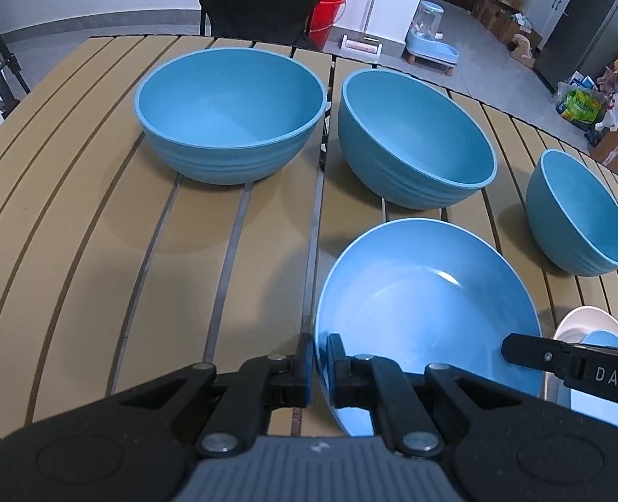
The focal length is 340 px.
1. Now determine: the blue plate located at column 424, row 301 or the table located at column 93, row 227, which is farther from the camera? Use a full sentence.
From the camera's viewpoint, the farther of the blue plate located at column 424, row 301 and the table located at column 93, row 227 is the table.
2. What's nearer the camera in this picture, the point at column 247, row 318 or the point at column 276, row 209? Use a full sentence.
Of the point at column 247, row 318 and the point at column 276, row 209, the one in front from the camera's view is the point at column 247, row 318.
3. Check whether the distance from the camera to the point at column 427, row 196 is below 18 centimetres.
nope
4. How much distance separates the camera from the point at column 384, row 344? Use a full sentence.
Measured from the camera, the point at column 384, row 344 is 18.3 centimetres away.
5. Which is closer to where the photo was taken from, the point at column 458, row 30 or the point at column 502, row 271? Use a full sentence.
Of the point at column 458, row 30 and the point at column 502, row 271, nearest the camera position is the point at column 502, row 271.
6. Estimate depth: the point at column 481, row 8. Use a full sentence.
The picture puts the point at column 481, row 8 at a depth of 271.2 centimetres.
